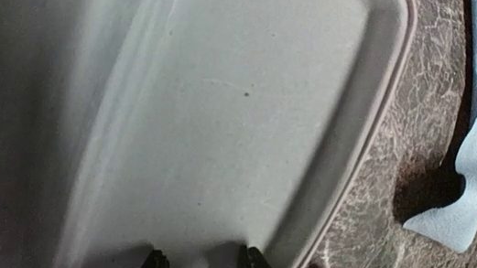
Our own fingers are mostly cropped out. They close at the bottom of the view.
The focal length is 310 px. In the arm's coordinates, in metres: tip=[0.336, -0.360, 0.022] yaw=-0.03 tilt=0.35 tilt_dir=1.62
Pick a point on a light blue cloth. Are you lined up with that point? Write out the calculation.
Light blue cloth: at (452, 224)
Spot straight below the gripper: (205, 256)
Gap right in the picture ≈ 0.086 m
Gap up in the picture ≈ 0.009 m
Picture right, in the arm's axes = (cos(yaw), sin(yaw)) = (cos(-0.03), sin(-0.03)) = (1.000, -0.030)
Picture up, in the arm's axes = (-sin(yaw), cos(yaw)) = (0.030, 1.000)
Move = gap right × picture right + gap up × picture up = 0.086 × (1.000, -0.030) + 0.009 × (0.030, 1.000) = (0.086, 0.006) m
Target = tip + move = (0.336, -0.360) + (0.086, 0.006) = (0.422, -0.354) m
Distance to move = √(0.086² + 0.006²) = 0.086 m
Lined up (within 0.02 m)? 0.086 ≥ 0.02, so no
